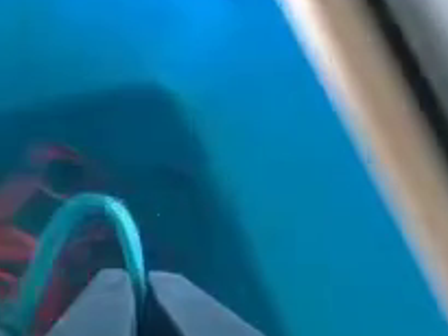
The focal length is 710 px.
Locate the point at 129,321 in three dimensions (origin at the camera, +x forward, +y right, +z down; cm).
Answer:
(8.5, -1.1, 1.9)

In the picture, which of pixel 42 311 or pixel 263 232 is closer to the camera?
pixel 42 311

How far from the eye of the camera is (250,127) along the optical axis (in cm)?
24.9

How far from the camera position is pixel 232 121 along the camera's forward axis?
25.7 cm

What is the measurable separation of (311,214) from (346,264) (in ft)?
0.063

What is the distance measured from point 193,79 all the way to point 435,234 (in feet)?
0.363

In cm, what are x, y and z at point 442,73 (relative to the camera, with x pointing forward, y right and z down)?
(31.3, 8.6, -3.8)

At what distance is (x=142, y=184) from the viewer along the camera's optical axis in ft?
0.840

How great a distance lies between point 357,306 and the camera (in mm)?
221

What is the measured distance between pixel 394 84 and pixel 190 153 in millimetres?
100

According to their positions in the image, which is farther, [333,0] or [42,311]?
[333,0]

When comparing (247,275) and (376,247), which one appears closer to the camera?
(376,247)

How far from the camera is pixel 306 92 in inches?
8.74

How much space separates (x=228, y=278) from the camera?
0.252 meters

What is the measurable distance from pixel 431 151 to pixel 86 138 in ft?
0.466

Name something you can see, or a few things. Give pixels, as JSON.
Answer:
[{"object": "teal rubber band", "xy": [121, 225]}]

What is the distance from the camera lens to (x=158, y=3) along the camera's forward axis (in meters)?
0.242

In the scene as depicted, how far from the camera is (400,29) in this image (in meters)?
0.320
